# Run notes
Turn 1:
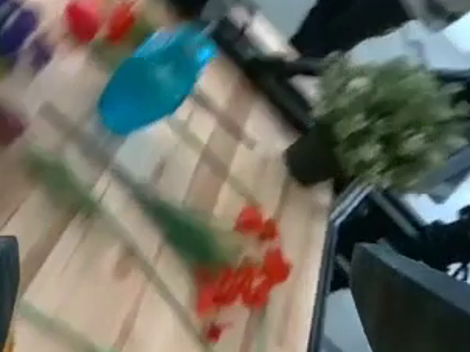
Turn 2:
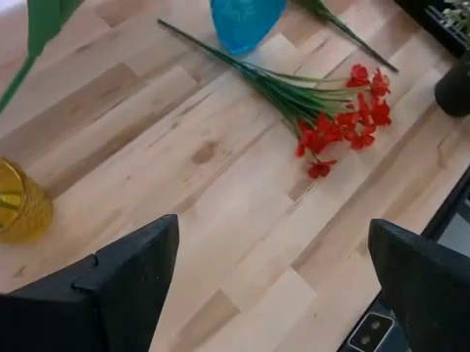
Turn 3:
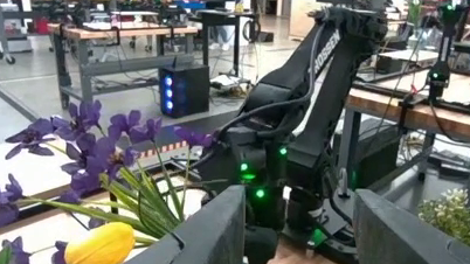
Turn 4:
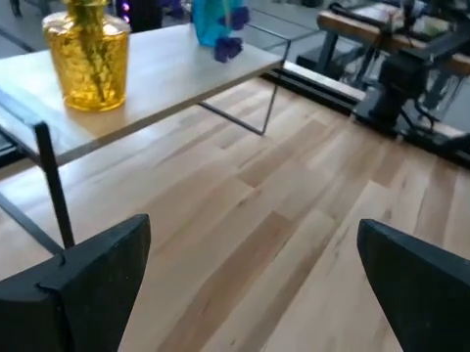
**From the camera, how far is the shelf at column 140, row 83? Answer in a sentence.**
The depth is 37.7 centimetres.

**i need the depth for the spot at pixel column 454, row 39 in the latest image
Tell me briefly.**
Close to 70.0 centimetres.

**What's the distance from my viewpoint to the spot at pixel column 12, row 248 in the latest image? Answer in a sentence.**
It's 34.1 centimetres away.

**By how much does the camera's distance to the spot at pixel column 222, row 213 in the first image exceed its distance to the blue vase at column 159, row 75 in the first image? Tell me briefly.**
Roughly 12.9 centimetres.

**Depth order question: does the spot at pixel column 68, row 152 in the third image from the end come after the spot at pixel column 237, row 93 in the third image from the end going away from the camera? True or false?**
false

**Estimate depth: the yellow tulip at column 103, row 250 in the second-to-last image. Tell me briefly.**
Estimated at 34.9 centimetres.

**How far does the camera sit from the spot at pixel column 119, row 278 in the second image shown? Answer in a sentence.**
It's roughly 6.8 centimetres from the lens.

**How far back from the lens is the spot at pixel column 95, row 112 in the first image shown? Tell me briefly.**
About 51.5 centimetres from the camera.

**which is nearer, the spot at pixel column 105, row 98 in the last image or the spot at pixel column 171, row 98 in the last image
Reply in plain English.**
The spot at pixel column 105, row 98 in the last image.

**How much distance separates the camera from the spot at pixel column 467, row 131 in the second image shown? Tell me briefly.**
Depth: 44.0 centimetres.

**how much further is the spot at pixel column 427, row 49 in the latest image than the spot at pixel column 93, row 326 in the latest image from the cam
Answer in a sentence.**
It's 58.9 centimetres deeper.

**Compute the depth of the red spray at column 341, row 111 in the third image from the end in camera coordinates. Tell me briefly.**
Looks like 37.9 centimetres.

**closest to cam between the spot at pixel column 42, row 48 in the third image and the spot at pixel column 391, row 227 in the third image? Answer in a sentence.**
It looks like the spot at pixel column 391, row 227 in the third image is nearer.

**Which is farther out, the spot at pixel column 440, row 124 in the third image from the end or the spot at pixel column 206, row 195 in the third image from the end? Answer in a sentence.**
I think the spot at pixel column 440, row 124 in the third image from the end.

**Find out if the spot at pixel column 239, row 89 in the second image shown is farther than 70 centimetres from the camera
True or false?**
false

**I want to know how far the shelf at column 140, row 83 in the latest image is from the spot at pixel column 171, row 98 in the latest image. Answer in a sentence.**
It's about 4.7 centimetres.

